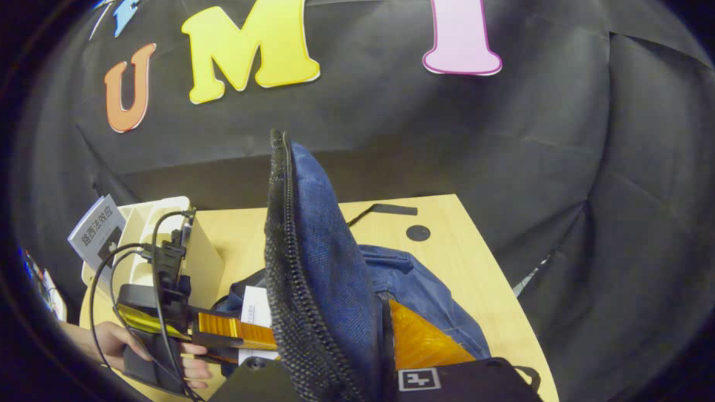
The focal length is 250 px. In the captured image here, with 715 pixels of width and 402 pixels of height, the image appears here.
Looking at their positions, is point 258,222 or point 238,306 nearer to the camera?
point 238,306

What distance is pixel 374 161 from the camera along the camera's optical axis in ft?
2.052

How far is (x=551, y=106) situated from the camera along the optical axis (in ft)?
1.495

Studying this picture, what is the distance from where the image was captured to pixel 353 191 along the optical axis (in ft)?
2.264

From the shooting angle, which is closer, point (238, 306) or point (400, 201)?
point (238, 306)

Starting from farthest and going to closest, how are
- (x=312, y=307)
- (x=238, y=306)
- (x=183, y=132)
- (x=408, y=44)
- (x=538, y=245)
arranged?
(x=538, y=245)
(x=183, y=132)
(x=408, y=44)
(x=238, y=306)
(x=312, y=307)

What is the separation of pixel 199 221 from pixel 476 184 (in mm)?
831

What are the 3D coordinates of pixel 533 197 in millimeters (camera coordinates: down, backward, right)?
(-18, -621, 518)

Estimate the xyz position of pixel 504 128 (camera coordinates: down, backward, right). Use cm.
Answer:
(-20.9, -52.8, 35.7)

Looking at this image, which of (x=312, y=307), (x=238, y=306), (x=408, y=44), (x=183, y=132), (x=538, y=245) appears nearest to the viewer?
(x=312, y=307)

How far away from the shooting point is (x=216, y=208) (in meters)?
0.732

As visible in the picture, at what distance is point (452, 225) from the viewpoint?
605 millimetres

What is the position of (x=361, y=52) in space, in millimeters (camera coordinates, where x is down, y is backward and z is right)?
(-360, -457, 3)

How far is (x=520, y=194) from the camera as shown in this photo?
0.627m

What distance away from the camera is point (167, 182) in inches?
25.32

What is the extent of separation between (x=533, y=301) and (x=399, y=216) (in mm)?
762

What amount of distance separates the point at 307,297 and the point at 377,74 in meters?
0.541

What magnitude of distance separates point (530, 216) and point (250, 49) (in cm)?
93.9

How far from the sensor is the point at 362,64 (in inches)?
18.65

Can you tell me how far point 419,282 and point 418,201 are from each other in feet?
1.167

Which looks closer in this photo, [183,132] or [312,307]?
[312,307]

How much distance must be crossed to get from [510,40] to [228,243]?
2.908 ft

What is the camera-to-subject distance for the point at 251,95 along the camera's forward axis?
0.531 metres
